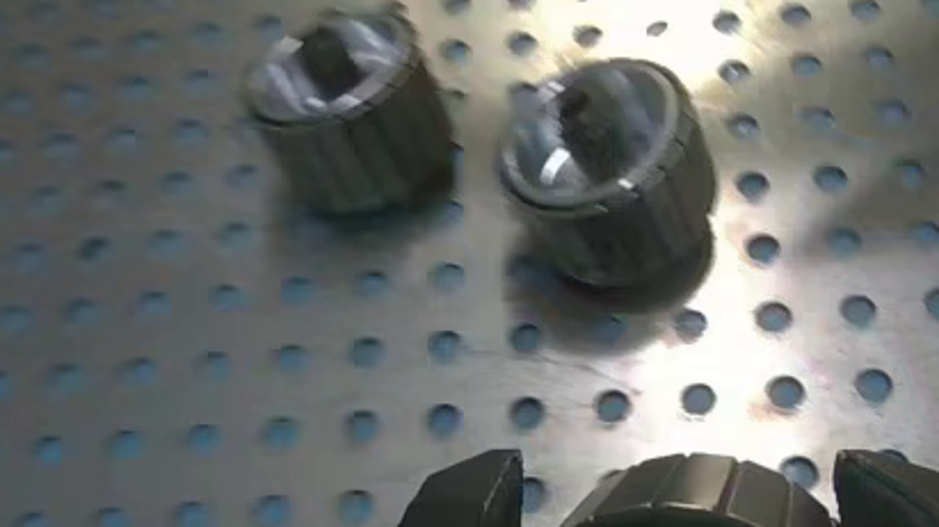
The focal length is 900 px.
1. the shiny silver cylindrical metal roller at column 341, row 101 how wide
About 3.4 centimetres.
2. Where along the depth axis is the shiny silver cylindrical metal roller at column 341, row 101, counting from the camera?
About 16.6 centimetres.
